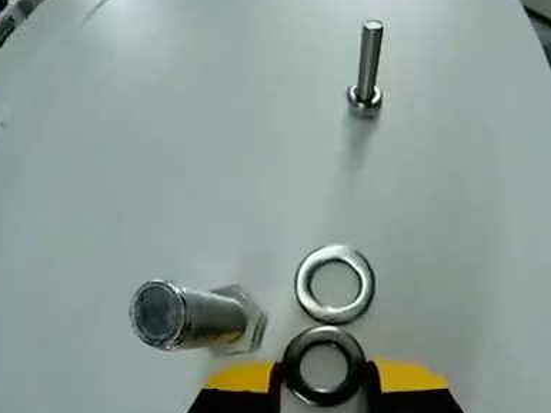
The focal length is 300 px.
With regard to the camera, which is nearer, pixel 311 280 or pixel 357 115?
pixel 311 280

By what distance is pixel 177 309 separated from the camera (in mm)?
70

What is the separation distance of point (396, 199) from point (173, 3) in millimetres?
310

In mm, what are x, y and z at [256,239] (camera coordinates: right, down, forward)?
(-10, 16, 148)

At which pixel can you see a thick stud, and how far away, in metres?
[186,315], 0.071 metres

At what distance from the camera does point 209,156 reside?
172mm

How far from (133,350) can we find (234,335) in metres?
0.072

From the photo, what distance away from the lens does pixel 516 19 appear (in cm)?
19.4

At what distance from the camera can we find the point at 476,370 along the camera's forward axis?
106 mm

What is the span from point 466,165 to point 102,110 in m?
0.264

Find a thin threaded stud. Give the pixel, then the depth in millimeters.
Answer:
(367, 63), 129 millimeters

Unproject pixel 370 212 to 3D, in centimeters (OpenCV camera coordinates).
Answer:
(4.7, 0.3, 14.4)

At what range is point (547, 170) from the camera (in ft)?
0.437

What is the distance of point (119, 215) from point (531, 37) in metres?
0.381

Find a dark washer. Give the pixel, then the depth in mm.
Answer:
(324,366), 121 mm

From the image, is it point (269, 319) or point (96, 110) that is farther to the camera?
point (96, 110)

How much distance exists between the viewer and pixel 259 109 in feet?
0.587

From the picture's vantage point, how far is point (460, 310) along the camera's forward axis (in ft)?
0.388

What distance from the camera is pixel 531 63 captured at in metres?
0.167

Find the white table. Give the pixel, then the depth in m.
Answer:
(129, 137), 0.191 m

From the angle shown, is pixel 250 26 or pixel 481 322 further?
pixel 250 26
